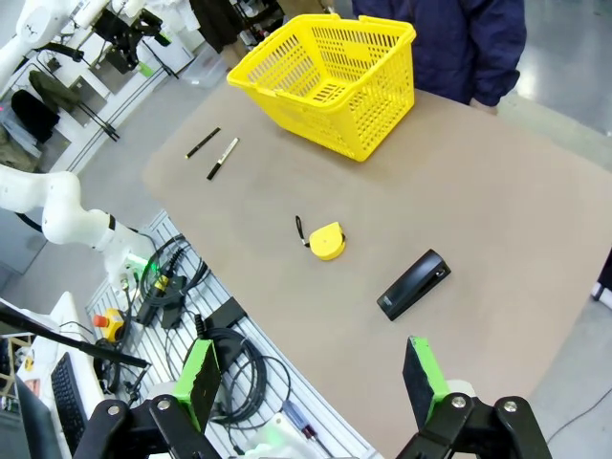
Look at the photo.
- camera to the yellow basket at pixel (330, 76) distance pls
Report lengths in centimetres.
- Maybe 82.5 centimetres.
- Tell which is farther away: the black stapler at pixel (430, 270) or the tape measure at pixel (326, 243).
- I'd go with the tape measure.
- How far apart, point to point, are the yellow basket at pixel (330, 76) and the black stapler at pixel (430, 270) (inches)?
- Close to 23.4 inches.
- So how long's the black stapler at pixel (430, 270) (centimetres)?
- Around 11.0 centimetres long.
